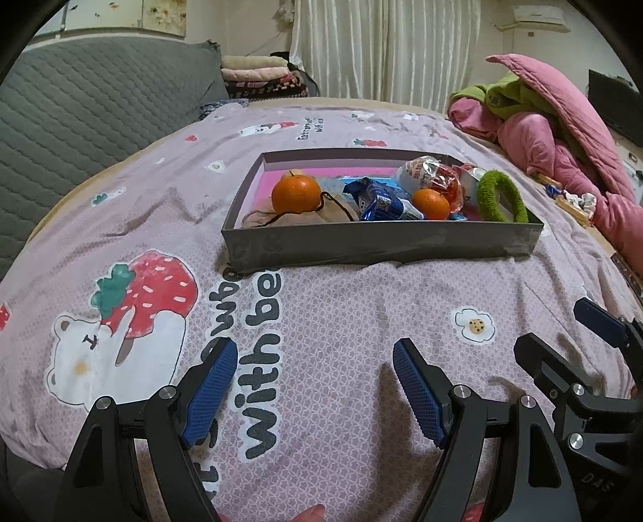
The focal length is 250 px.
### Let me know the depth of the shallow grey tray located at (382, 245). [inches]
6.8 inches.

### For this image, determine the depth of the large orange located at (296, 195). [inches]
7.0 inches.

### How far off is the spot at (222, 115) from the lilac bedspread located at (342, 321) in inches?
37.8 inches.

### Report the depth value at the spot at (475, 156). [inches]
17.7 inches.

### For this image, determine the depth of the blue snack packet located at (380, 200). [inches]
6.5 inches.

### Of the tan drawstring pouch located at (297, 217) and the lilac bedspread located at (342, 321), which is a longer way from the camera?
The tan drawstring pouch.

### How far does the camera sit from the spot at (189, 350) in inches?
5.0 inches.

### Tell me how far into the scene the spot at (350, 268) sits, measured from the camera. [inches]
6.9 inches.

